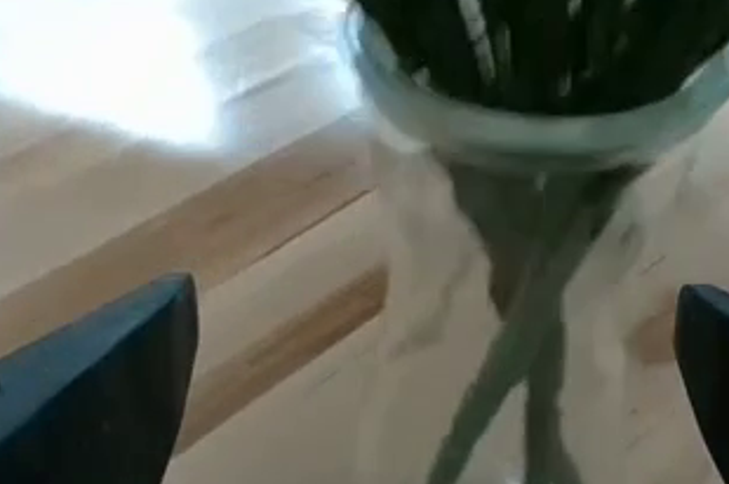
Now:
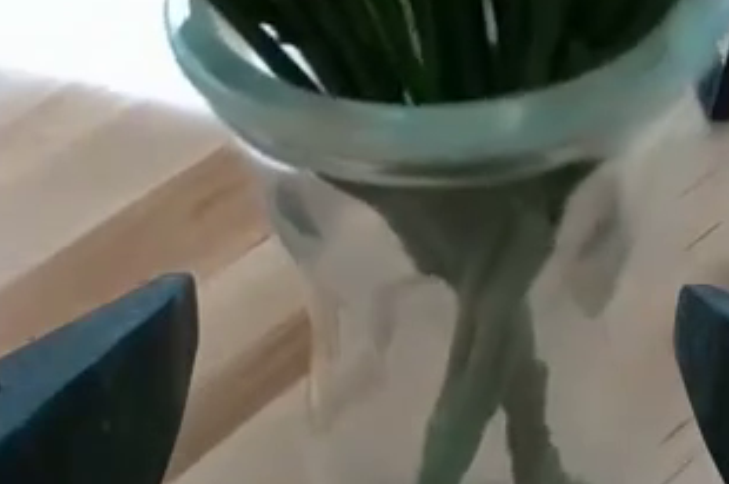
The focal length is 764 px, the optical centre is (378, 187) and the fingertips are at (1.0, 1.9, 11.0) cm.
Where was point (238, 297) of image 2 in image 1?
[233, 307]
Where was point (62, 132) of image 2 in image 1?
[70, 162]
